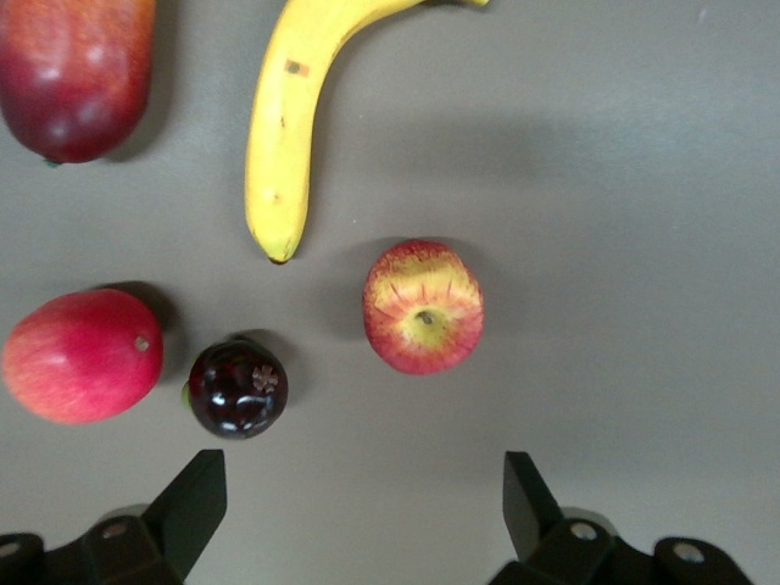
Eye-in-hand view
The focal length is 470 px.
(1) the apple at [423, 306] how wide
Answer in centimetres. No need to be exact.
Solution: 6 centimetres
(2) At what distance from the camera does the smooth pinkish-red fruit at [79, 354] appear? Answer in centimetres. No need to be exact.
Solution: 24 centimetres
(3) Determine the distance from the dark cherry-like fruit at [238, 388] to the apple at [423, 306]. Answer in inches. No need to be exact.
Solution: 5 inches
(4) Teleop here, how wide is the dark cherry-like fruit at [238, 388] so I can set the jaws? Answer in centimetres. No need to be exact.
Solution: 6 centimetres
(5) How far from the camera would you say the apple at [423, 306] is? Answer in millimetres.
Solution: 248 millimetres
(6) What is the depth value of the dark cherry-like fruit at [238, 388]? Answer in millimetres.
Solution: 274 millimetres
